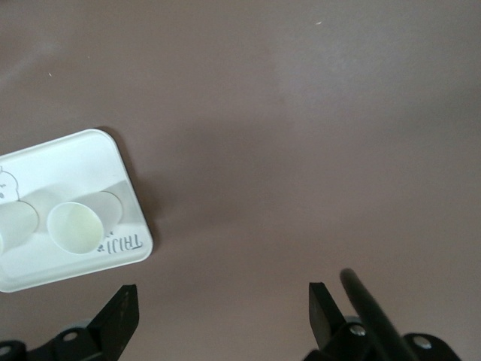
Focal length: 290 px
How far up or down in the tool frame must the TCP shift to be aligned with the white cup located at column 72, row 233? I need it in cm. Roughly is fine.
4 down
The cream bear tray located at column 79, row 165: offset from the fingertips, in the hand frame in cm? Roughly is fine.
24 left, 5 up and 29 forward
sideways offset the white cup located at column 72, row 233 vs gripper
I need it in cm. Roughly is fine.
22 left
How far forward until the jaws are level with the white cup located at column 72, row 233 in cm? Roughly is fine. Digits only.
24
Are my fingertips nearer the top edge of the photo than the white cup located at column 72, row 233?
no
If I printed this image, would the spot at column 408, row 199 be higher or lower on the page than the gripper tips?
higher
